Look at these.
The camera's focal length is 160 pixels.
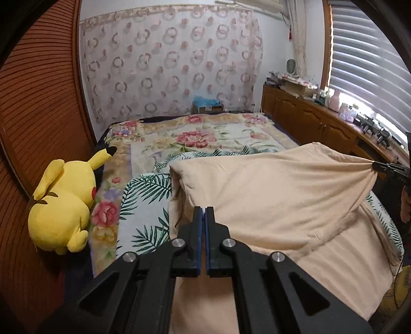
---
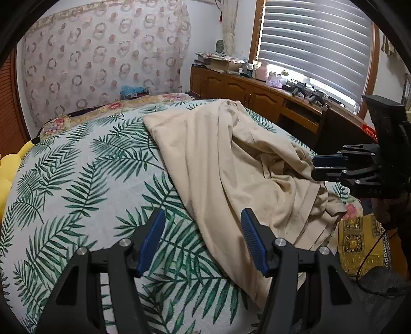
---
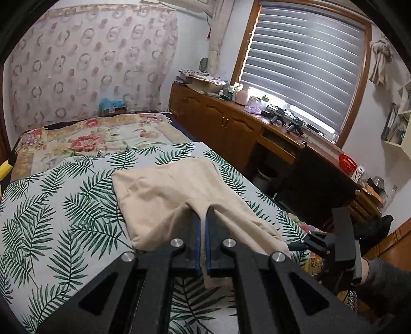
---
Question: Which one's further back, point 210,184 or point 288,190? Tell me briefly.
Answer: Point 288,190 is the farther one.

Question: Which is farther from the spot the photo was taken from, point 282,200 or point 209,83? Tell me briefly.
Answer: Point 209,83, by depth.

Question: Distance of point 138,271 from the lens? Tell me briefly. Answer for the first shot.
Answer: Its depth is about 6.0 cm.

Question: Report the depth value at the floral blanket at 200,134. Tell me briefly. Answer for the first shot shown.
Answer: About 110.1 cm from the camera.

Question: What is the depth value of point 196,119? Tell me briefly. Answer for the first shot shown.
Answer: Its depth is about 128.3 cm.

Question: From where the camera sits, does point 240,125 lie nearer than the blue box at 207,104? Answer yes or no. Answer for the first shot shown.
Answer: Yes

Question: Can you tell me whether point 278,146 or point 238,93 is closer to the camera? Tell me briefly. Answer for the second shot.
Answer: Point 278,146, it seems.

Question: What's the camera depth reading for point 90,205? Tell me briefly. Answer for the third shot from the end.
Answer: Estimated at 44.8 cm.

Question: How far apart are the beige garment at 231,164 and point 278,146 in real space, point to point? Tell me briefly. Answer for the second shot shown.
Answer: ~7.9 cm

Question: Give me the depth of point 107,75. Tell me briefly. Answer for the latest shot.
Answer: Close to 138.0 cm.

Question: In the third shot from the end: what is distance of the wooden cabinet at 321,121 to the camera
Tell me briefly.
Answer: Looks like 119.6 cm.

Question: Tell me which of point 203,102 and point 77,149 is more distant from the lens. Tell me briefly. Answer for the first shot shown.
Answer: I think point 203,102.

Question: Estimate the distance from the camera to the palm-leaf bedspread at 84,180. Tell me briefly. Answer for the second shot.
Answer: Its depth is about 18.9 cm.

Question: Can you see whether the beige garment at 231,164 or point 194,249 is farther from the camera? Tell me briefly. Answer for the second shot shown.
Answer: Farther: the beige garment at 231,164

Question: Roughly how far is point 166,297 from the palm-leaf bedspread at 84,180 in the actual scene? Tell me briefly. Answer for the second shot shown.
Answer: Estimated: 19.5 cm.

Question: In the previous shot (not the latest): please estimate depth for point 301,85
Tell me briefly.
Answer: Maybe 111.5 cm.

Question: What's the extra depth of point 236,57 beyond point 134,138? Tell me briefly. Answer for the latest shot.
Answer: Around 59.5 cm, I think.

